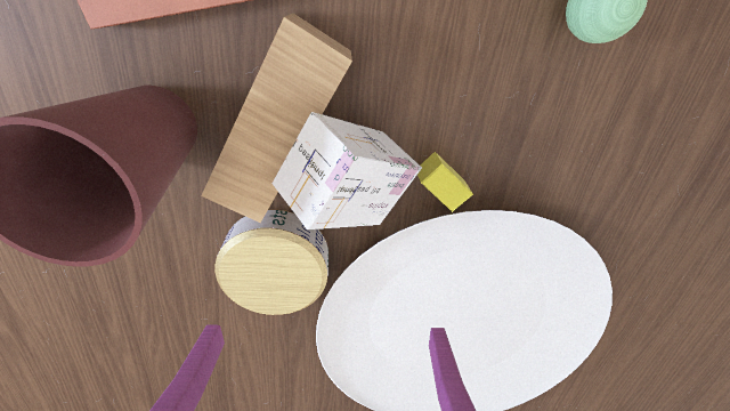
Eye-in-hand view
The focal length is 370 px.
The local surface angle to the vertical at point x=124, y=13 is 90°.
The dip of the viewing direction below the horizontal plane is 60°.
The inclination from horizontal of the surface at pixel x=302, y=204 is 49°.
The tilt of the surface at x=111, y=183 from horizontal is 84°.
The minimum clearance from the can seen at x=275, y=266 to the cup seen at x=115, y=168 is 58 mm.
